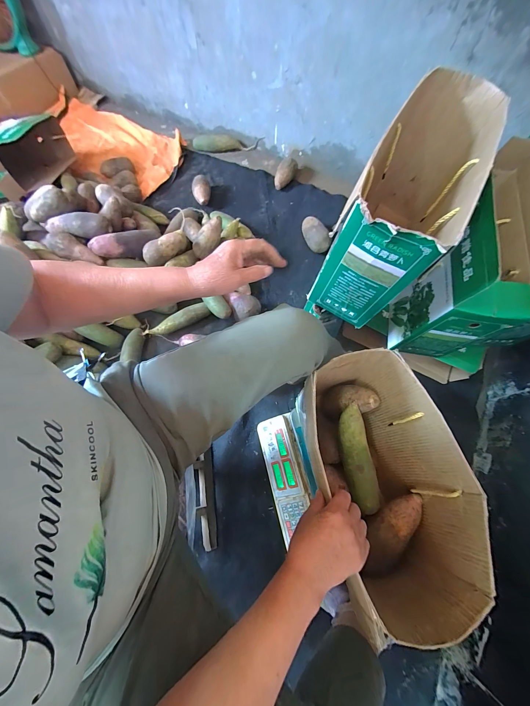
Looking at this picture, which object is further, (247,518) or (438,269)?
(247,518)

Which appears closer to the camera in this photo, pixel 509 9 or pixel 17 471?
pixel 17 471

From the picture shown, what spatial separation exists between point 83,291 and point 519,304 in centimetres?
68.6

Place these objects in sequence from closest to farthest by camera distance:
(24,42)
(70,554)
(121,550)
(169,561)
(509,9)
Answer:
(70,554), (121,550), (169,561), (509,9), (24,42)

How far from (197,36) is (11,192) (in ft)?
2.71

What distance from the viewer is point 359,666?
34.4cm

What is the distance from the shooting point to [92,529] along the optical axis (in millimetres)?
213

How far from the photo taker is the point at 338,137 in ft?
3.19

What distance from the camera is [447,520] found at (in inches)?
15.86

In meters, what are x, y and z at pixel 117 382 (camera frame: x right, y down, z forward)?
(-0.217, 0.043, 0.380)

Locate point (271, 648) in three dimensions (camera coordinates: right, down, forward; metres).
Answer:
(0.006, 0.281, 0.246)

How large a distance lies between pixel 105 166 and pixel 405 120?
3.555 feet

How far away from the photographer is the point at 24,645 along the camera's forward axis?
157mm

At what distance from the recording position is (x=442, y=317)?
0.50 m

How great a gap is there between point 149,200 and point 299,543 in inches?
48.03

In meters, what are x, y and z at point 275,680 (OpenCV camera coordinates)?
(0.010, 0.304, 0.240)

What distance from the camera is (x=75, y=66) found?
43.54 inches

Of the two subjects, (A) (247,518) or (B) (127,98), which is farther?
(B) (127,98)

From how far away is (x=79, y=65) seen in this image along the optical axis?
110.0cm

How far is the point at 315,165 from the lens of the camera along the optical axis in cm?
108.8

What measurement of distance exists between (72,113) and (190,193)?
676 mm

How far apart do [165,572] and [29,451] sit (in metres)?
0.26

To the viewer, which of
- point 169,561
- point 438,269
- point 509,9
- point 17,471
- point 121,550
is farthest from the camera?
point 509,9
